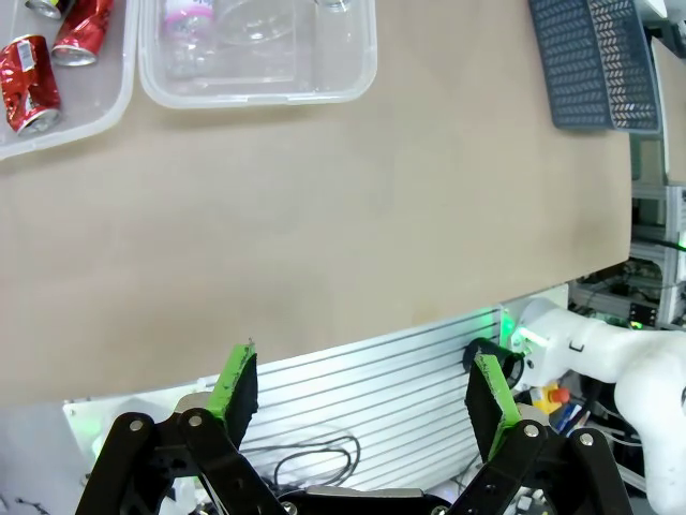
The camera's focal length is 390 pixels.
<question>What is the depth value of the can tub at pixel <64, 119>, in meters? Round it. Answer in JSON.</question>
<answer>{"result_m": 0.31}</answer>
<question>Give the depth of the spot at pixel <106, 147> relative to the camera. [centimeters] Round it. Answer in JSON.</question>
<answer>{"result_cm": 34}</answer>
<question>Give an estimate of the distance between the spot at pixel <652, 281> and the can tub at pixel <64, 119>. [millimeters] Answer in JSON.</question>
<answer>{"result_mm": 2542}</answer>
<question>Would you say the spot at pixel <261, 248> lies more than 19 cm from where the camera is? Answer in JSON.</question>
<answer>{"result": true}</answer>
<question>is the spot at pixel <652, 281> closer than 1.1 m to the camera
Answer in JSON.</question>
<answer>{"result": false}</answer>
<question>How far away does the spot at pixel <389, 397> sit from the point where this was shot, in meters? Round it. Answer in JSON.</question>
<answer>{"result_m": 0.69}</answer>
